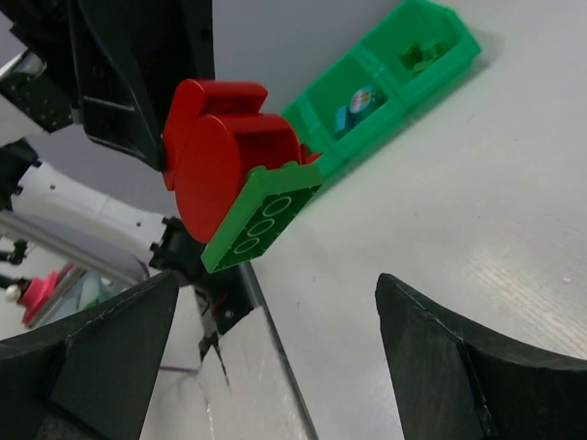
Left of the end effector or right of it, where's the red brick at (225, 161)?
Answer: Left.
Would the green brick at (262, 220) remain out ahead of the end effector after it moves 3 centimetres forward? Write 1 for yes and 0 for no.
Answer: 0
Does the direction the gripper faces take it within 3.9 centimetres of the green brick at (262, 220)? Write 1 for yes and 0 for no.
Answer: 1
